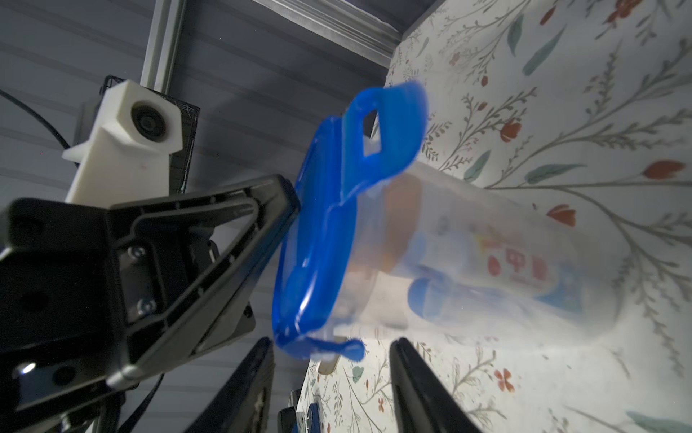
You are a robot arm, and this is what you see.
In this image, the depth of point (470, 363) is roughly 0.171 meters.
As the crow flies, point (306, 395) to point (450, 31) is 0.583 meters.
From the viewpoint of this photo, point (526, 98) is 0.176 meters away.
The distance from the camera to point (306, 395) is 0.460 meters.
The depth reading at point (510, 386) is 0.145 meters.
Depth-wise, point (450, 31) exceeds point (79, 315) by 0.200 meters.
